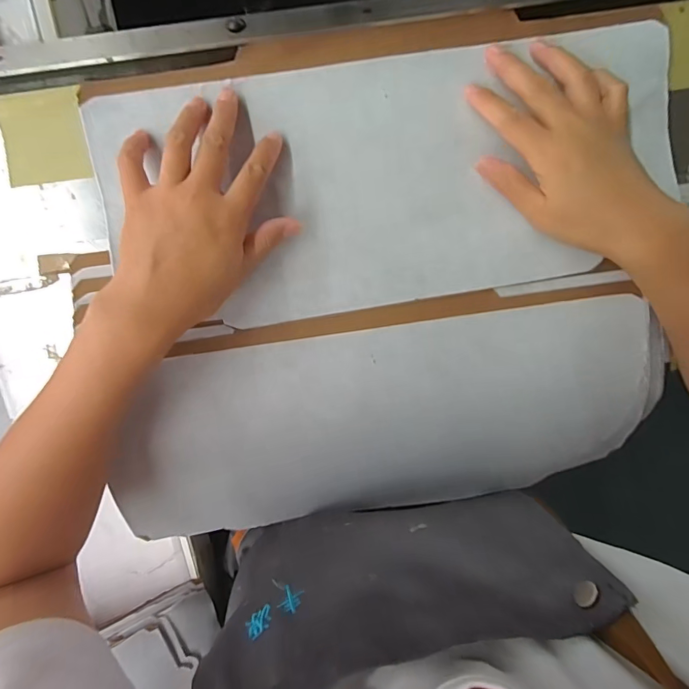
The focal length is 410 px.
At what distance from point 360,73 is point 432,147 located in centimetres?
7.3

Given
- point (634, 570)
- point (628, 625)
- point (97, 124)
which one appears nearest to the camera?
point (628, 625)

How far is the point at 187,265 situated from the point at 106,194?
0.342ft

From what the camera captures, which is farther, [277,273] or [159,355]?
[277,273]

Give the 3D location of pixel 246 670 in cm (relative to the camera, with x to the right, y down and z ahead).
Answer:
(-5.3, 17.5, 21.9)

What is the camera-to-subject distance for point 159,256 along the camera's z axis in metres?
0.25

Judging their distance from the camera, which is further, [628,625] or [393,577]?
[393,577]

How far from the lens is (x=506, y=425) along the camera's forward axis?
0.33m

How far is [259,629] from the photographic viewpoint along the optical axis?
240 millimetres

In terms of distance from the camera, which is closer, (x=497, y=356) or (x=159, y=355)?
(x=159, y=355)

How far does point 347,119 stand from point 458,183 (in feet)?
0.31

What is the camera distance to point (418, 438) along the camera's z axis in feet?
1.08

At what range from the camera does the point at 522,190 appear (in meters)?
0.29

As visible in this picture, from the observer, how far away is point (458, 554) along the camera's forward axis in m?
0.27

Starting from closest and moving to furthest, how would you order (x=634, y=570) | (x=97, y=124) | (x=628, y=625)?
(x=628, y=625)
(x=634, y=570)
(x=97, y=124)

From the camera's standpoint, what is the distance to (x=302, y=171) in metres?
0.30

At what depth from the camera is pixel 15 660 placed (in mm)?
203

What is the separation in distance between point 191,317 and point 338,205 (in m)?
0.13

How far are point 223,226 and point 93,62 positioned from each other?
0.14 m

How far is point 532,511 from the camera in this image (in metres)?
0.29

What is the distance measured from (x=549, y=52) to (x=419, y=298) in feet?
0.63

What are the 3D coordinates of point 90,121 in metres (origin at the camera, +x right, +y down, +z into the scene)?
(-0.178, -0.156, 0.286)

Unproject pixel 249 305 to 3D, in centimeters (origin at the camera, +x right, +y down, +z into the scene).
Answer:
(-7.2, -2.9, 30.8)
